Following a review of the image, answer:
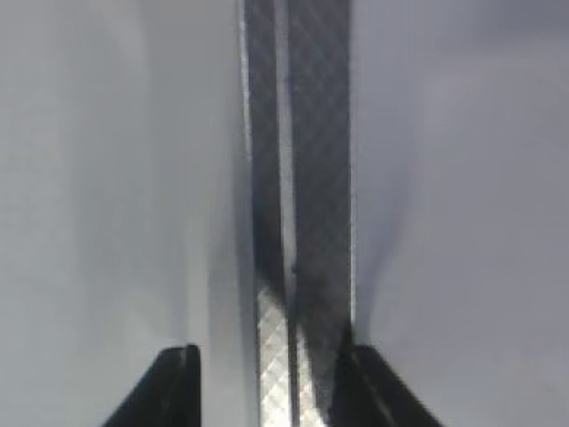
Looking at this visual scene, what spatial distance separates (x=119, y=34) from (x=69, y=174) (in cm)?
2.6

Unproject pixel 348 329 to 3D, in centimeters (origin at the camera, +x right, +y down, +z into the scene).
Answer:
(1.2, 2.1, 13.2)

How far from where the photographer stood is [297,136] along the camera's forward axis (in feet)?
0.393

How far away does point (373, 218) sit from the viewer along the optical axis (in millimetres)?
125

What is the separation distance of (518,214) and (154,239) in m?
0.063

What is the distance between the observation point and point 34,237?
0.418ft

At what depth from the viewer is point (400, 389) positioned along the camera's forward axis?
10.0 centimetres

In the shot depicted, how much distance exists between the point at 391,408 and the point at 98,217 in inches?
2.41

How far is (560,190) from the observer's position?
12.5cm

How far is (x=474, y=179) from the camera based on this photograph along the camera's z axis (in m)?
0.123

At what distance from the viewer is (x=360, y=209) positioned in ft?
0.407

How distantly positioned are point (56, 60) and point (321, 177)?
0.158ft

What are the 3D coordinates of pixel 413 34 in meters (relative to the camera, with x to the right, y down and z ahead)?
(0.020, -0.028, 0.115)

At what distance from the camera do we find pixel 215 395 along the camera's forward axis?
0.449 feet

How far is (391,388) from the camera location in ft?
0.329

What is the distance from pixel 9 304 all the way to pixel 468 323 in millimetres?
84

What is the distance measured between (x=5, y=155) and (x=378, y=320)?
7.2cm

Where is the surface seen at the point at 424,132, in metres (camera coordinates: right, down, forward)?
(0.023, -0.013, 0.120)
